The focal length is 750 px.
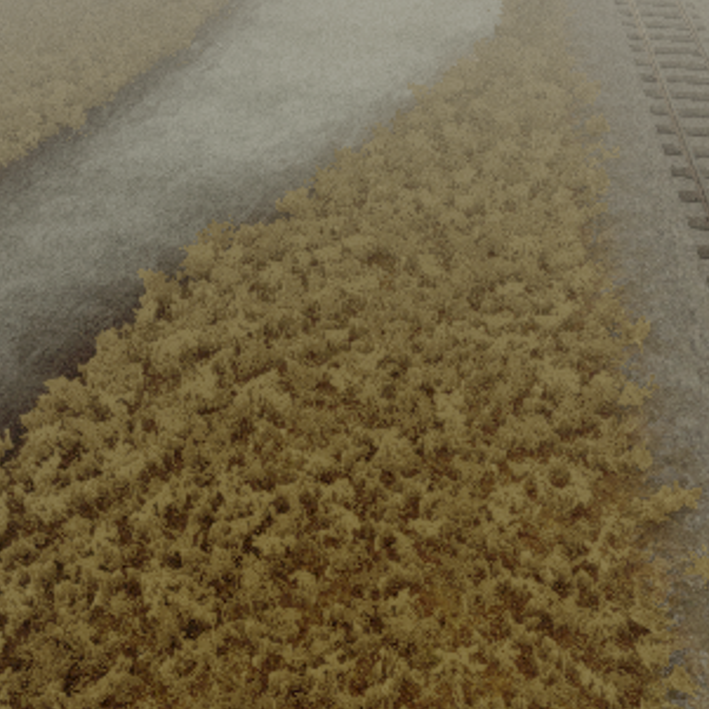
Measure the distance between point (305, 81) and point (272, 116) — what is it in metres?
2.44

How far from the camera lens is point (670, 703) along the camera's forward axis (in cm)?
930

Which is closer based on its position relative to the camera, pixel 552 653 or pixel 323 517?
pixel 552 653

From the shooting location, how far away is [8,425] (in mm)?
12458

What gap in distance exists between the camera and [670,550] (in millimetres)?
10426

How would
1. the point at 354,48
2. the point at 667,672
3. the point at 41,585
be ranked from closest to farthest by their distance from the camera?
the point at 667,672, the point at 41,585, the point at 354,48

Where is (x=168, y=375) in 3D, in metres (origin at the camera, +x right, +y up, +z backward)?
(-3.25, -0.29, -13.20)

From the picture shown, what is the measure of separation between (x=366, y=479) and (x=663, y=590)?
4.18 meters

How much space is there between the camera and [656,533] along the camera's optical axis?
10.7 meters

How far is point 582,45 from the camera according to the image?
22056 millimetres

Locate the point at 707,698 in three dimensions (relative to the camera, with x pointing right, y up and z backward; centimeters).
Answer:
(402, -383, -913)

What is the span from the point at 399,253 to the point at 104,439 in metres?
6.73

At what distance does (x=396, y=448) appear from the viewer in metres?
11.7

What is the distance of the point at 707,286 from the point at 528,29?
515 inches

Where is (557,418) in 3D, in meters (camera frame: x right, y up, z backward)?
(3.23, -0.93, -12.26)

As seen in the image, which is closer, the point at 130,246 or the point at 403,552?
the point at 403,552

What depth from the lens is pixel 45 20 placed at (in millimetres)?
22996

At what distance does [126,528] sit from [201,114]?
1296cm

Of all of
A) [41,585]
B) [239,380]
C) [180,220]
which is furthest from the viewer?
[180,220]

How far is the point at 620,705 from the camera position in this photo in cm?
922

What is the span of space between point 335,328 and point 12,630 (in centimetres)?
696

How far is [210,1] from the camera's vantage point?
25083mm
